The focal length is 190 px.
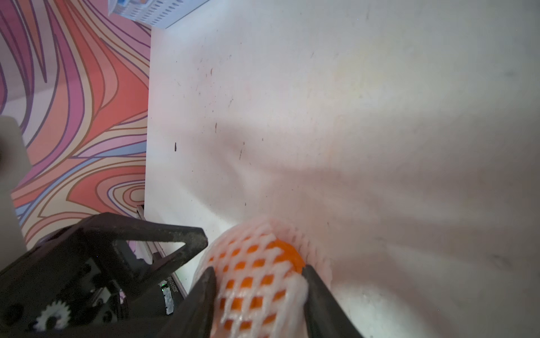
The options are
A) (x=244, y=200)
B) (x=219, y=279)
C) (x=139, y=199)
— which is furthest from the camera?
(x=139, y=199)

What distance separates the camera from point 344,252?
11.2 centimetres

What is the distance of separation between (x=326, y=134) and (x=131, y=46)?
0.57 m

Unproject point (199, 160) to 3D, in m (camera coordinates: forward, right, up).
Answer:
(0.248, -0.079, 0.010)

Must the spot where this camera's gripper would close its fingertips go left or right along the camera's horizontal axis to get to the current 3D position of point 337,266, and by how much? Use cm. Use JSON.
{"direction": "right", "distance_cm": 4.6}

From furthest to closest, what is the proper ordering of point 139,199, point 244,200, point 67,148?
point 139,199 → point 67,148 → point 244,200

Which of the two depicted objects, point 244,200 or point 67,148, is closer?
point 244,200

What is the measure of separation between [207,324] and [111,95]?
1.825 feet

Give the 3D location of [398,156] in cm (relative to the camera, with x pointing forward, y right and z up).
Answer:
(9.1, 6.6, 0.5)

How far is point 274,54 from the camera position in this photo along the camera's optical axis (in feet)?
0.49

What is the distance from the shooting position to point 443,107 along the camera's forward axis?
0.08 meters

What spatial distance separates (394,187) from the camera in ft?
0.30

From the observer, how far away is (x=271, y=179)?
0.497 feet

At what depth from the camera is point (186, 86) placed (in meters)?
0.28

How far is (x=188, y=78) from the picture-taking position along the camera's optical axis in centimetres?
27.4

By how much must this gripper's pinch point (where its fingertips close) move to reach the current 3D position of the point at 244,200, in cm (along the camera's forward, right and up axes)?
(8.3, -1.6, 2.3)

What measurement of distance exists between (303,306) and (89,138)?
57.4 cm

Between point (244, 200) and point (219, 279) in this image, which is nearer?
point (219, 279)

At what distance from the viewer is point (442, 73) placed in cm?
8.0

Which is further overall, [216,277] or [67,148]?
[67,148]

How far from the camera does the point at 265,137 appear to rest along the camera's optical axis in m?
0.16

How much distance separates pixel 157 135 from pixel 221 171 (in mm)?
254

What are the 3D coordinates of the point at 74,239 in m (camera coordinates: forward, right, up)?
(0.121, -0.119, -0.042)

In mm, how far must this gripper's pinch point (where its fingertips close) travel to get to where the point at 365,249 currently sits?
58

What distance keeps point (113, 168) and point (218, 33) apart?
453mm

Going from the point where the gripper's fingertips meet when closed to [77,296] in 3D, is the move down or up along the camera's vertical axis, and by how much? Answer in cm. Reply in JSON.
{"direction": "down", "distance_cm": 2.4}

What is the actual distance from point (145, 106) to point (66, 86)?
0.15 m
